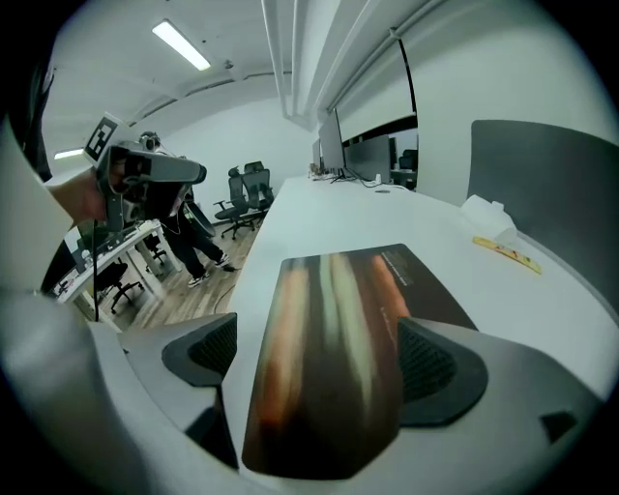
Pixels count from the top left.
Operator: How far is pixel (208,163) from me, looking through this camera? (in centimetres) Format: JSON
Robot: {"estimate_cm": 266.7}
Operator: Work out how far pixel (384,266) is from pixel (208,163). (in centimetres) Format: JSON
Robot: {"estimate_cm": 393.7}
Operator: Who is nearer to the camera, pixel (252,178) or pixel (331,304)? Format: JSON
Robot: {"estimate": "pixel (331,304)"}
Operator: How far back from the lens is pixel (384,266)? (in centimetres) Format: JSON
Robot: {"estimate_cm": 18.8}
